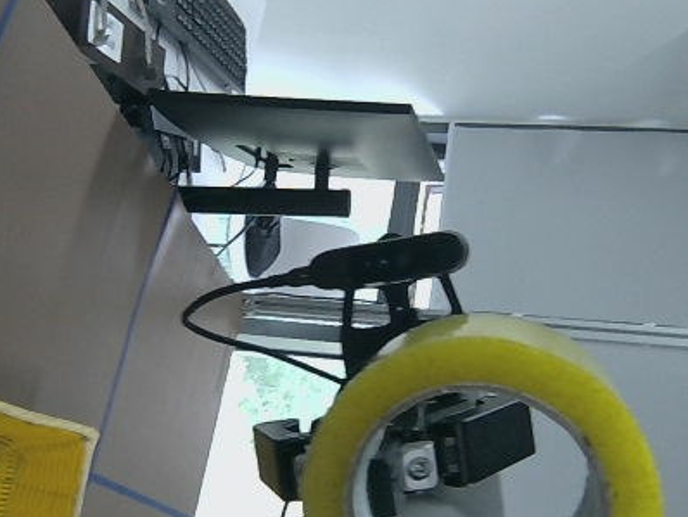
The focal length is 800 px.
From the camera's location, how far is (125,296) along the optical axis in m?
1.002

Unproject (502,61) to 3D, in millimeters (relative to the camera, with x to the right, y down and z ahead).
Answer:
(517, -644, 2687)

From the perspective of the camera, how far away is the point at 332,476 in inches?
10.31

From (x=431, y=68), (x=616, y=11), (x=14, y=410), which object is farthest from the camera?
(x=431, y=68)

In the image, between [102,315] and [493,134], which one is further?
[493,134]

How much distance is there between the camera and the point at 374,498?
28.7 centimetres

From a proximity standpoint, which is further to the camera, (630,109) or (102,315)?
(630,109)

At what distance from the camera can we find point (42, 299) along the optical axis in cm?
82.3

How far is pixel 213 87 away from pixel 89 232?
2.146ft

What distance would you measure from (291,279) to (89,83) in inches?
20.88

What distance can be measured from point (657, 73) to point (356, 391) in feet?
8.773

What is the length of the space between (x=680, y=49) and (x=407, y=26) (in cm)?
84.0

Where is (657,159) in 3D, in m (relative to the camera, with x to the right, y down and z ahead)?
(1.102, -0.345, 2.877)

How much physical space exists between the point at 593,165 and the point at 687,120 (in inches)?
13.48

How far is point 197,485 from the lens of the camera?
4.267 feet

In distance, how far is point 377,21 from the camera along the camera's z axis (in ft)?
8.470

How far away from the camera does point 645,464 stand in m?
0.240

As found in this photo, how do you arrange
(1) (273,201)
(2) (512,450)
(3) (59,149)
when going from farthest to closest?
(1) (273,201)
(3) (59,149)
(2) (512,450)

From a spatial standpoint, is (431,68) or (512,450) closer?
(512,450)

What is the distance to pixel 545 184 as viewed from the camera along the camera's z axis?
290.6 centimetres

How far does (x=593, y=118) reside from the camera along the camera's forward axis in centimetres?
292.3

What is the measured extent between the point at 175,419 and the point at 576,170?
2103 mm

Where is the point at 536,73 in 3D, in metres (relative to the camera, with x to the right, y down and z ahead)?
(0.639, -0.612, 2.723)
